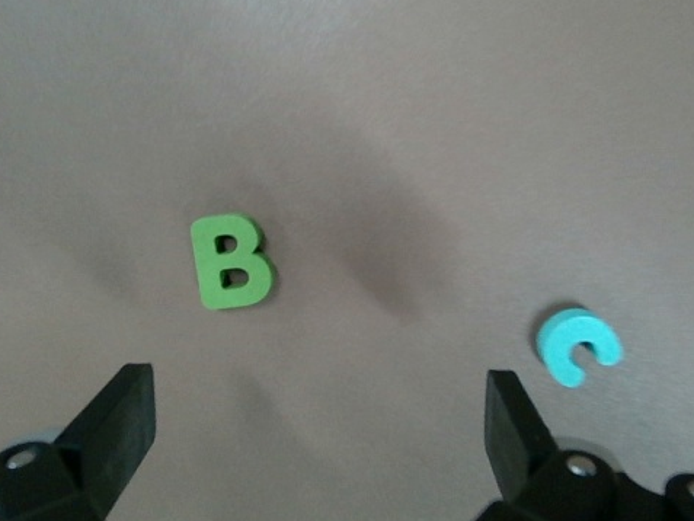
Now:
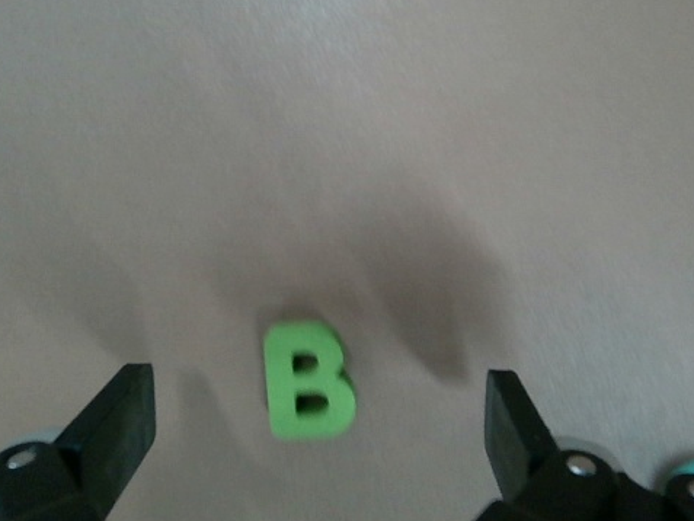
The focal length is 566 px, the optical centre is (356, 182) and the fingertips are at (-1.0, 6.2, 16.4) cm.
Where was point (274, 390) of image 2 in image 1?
[202, 268]
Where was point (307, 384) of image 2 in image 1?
[229, 263]
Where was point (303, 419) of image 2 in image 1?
[227, 291]
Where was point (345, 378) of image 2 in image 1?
[262, 257]
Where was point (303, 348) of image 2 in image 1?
[224, 232]
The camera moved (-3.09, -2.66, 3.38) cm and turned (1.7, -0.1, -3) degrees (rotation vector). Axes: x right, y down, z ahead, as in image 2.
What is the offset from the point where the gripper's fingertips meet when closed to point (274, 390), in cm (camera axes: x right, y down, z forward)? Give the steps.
In image 1: (202, 268)
Lens distortion: small
Without the rotation = (202, 268) rotated by (-1.7, 0.1, 3) degrees = (198, 277)
Shift in y = 277 - 390 = -113 px
Pixels from centre = 277 - 182 = 95 px
Depth = (focal length * move down - pixels from centre * move ahead) / shift = (566 * (-2.66) - 95 * 3.38) / (-113) = (-1505.56 - 321.1) / (-113) = -1826.66 / (-113) = 16.2 cm
Right of the camera = (x - centre x) * depth / focal length = (274 - 356) * 16.2 / 566 = -2.3 cm
Down from the camera = (y - centre y) * depth / focal length = (390 - 182) * 16.2 / 566 = 6.0 cm
Offset = (right, down, depth) - fingertips = (-2.3, 6.0, 16.2) - (-1.0, 6.2, 16.4) = (-1.3, -0.2, -0.2) cm
Between the fingers? yes
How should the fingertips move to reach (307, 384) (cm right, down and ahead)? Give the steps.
In image 1: (229, 263)
Lens distortion: small
Without the rotation = (229, 263) rotated by (-1.7, 0.1, 3) degrees = (225, 273)
Shift in y = 273 - 384 = -111 px
Pixels from centre = 273 - 182 = 91 px
Depth = (focal length * move down - pixels from centre * move ahead) / shift = (566 * (-2.66) - 91 * 3.38) / (-111) = (-1505.56 - 307.58) / (-111) = -1813.14 / (-111) = 16.3 cm
Right of the camera = (x - centre x) * depth / focal length = (307 - 356) * 16.3 / 566 = -1.4 cm
Down from the camera = (y - centre y) * depth / focal length = (384 - 182) * 16.3 / 566 = 5.8 cm
Offset = (right, down, depth) - fingertips = (-1.4, 5.8, 16.3) - (-1.0, 6.2, 16.4) = (-0.4, -0.4, -0.1) cm
Between the fingers? yes
